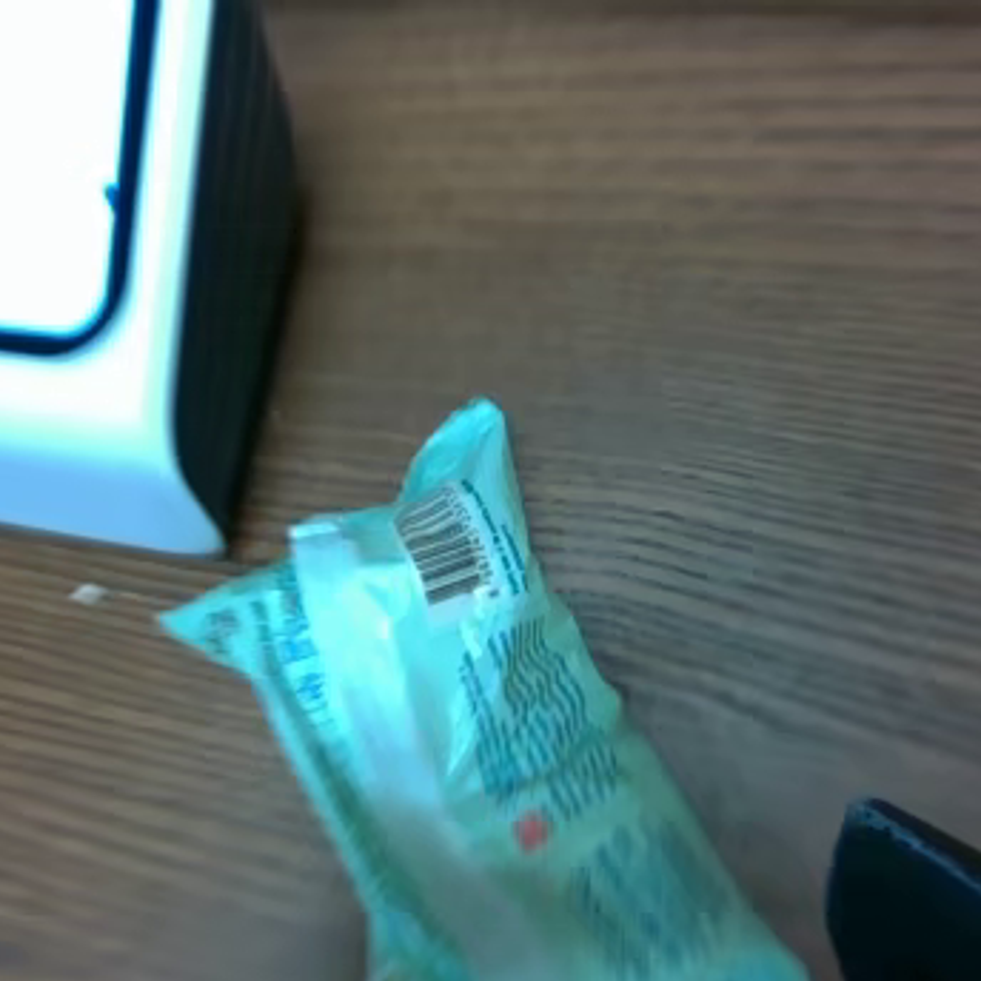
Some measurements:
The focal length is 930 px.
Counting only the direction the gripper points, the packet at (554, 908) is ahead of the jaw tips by 1.7 inches.
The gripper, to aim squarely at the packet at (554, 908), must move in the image down.
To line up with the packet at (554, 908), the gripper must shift right.
